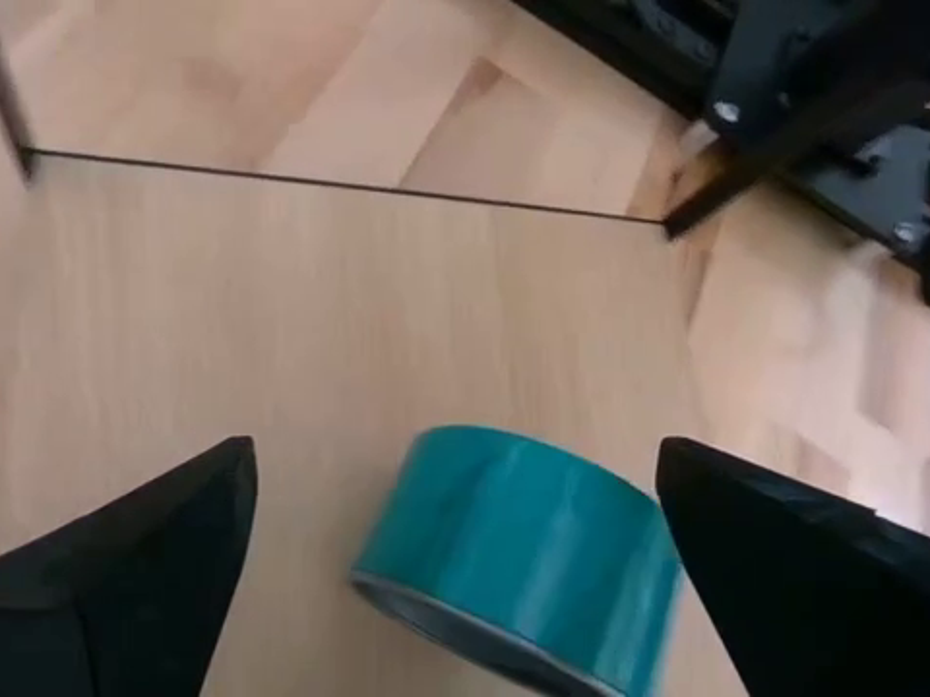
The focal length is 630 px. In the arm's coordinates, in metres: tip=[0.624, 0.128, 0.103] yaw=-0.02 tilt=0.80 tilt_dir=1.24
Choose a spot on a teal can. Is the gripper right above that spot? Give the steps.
Teal can: pixel (518, 552)
Going straight down, the gripper lands at: (439, 475)
Error right in the image ≈ 0.010 m
Error up in the image ≈ -0.015 m
Image right, in the arm's axes = (cos(yaw), sin(yaw)) = (cos(-0.02), sin(-0.02)) = (1.000, -0.020)
Image up, in the arm's axes = (-sin(yaw), cos(yaw)) = (0.020, 1.000)
Move = error right * image right + error up * image up = 0.010 * (1.000, -0.020) + (-0.015) * (0.020, 1.000) = (0.010, -0.015) m
Target = tip + move = (0.624, 0.128) + (0.010, -0.015) = (0.634, 0.113) m
Length of the move = sqrt(0.010^2 + (-0.015)^2) = 0.018 m
Lined up (within 0.02 m)? 0.018 < 0.02, so yes
